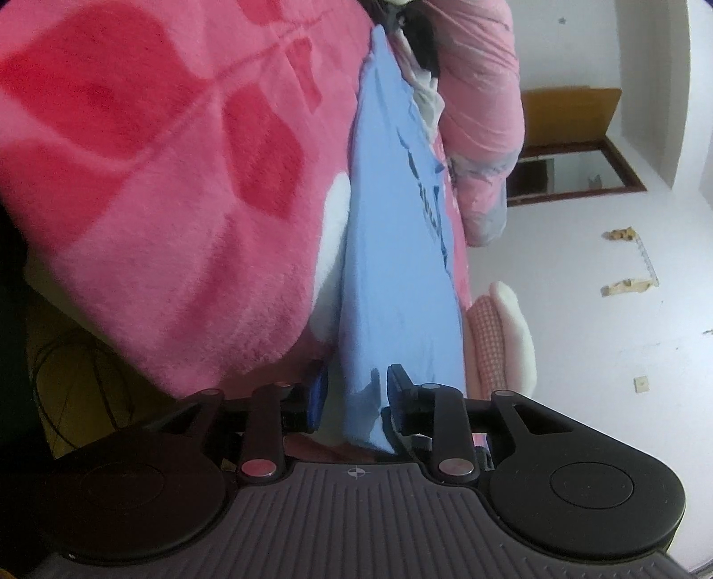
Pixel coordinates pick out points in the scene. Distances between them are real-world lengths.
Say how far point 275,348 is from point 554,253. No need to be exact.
distance from point 275,348 to point 554,253 is roughly 2208 mm
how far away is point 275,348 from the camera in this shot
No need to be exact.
Point 275,348 sits 129 mm from the camera.
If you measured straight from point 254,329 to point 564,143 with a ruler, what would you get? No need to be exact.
The real-world distance between point 254,329 and point 564,143 is approximately 3269 mm.
